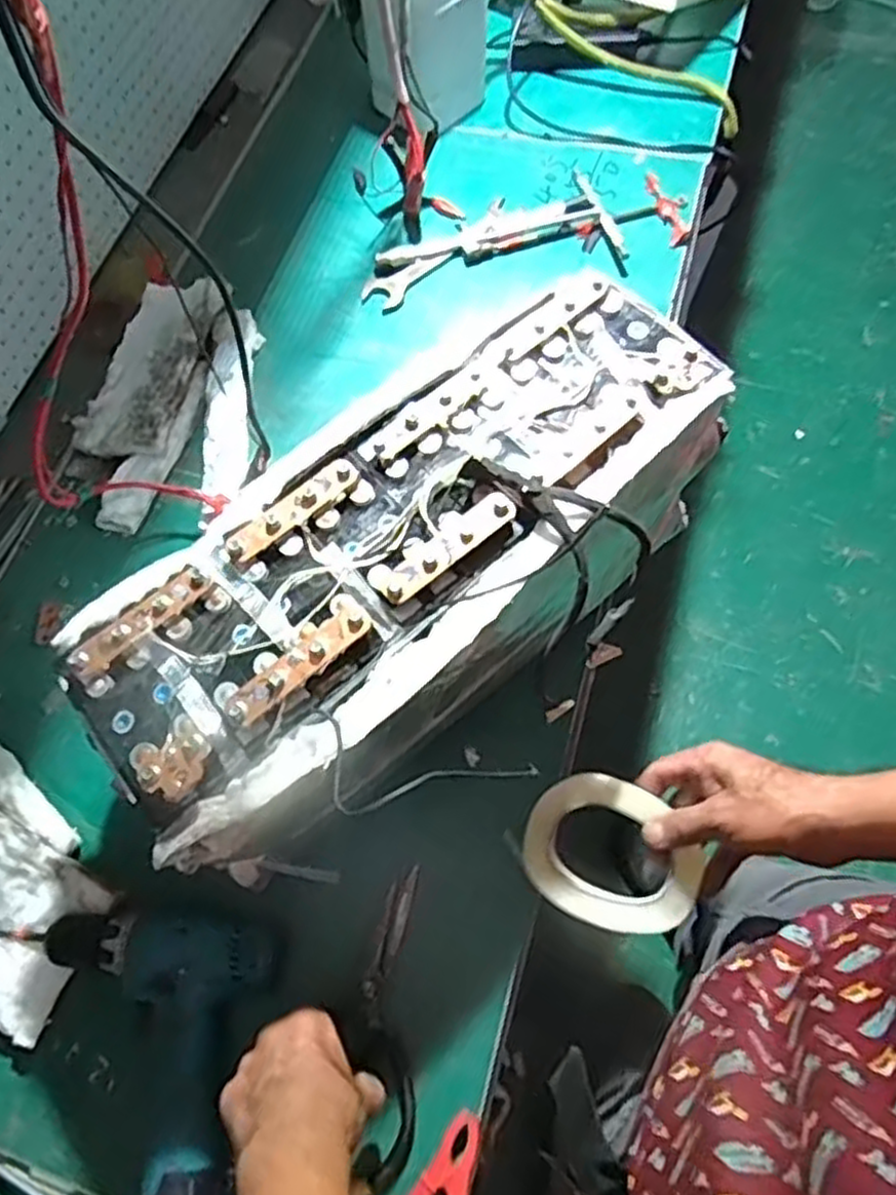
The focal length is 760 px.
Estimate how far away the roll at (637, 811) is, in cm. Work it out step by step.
Edges: (520, 853), (707, 854)
Actual size ≈ 14.0 cm
Apparent size = √((707 − 520)² + (854 − 853)²) = 187 px
Depth = focal length × actual size / apparent size = 760 × 14.0 / 187 = 56.9 cm
